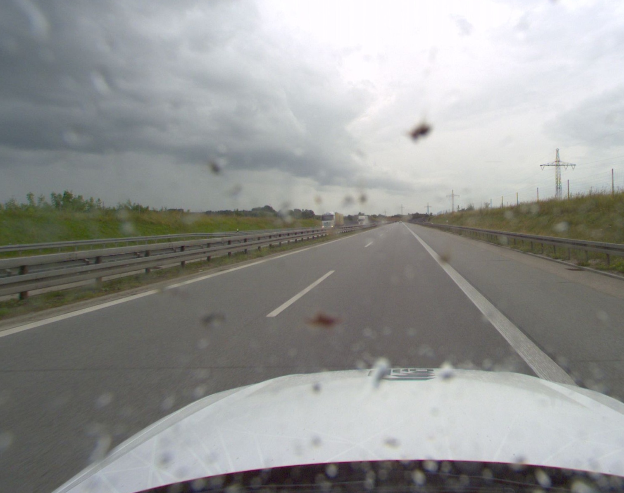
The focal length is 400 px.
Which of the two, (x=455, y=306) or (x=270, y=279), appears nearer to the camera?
(x=455, y=306)

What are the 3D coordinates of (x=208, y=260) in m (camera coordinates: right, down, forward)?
(-3.87, 0.49, 17.19)

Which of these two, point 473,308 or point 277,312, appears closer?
point 473,308

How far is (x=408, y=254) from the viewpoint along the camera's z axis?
59.0ft

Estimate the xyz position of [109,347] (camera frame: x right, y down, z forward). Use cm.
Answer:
(-246, 124, 585)

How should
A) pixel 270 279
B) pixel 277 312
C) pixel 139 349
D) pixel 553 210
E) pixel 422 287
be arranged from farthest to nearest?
pixel 553 210, pixel 270 279, pixel 422 287, pixel 277 312, pixel 139 349

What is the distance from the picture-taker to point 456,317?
6.05m

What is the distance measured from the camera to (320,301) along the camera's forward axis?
316 inches

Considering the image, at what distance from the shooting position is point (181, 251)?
49.6 feet

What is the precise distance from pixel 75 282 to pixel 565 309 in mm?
10011

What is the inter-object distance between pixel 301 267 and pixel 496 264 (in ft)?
21.8

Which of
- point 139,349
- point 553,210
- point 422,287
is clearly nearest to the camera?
point 139,349

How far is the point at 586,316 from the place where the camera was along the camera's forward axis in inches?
215

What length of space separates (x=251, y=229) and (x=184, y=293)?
60.2 m

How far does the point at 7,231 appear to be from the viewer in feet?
93.7

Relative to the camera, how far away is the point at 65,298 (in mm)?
10055

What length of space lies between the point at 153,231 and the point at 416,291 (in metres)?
39.3

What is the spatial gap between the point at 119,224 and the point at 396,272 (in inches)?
1373

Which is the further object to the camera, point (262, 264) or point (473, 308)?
point (262, 264)

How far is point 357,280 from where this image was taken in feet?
34.7

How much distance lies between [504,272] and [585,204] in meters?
11.6

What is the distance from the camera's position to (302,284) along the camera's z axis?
33.7ft

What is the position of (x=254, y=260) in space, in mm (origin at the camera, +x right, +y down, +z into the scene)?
(-2351, 564, 18957)
